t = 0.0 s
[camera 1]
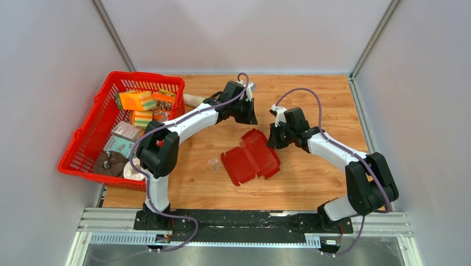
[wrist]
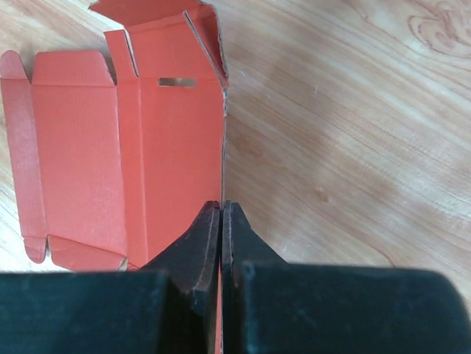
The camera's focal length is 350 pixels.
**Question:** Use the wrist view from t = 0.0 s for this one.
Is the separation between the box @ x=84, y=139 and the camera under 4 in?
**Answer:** no

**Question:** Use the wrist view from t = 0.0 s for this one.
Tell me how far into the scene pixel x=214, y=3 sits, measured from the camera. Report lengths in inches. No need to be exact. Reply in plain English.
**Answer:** Maybe 8 in.

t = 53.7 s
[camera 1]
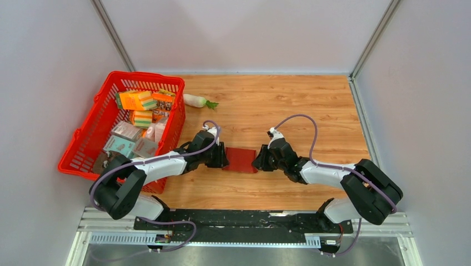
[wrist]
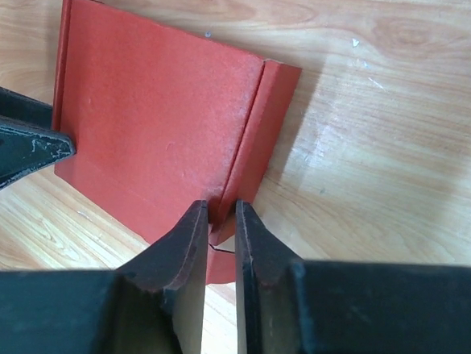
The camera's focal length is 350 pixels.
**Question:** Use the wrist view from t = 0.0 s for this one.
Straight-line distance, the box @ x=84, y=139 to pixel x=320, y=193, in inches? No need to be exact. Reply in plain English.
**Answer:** I get 6 in.

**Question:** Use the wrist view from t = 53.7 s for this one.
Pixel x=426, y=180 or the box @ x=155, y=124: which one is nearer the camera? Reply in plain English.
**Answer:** Pixel x=426, y=180.

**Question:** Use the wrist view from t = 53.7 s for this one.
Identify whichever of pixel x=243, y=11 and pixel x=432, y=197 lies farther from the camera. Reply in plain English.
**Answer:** Probably pixel x=243, y=11.

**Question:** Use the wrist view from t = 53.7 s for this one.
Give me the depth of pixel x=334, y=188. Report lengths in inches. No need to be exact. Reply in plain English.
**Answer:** 6 in, roughly.

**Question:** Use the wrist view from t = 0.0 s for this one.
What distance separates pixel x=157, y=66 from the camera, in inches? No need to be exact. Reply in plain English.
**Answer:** Depth: 7 in.

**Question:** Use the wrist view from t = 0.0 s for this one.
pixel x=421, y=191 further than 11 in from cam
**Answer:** no

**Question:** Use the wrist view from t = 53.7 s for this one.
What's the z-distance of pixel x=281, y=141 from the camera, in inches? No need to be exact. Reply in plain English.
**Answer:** Somewhere near 6 in.

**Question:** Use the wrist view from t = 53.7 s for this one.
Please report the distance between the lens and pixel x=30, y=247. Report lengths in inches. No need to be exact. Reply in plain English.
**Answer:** Roughly 11 in from the viewpoint.

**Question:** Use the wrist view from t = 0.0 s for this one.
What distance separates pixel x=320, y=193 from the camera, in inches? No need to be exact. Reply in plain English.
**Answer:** Estimated at 8 in.

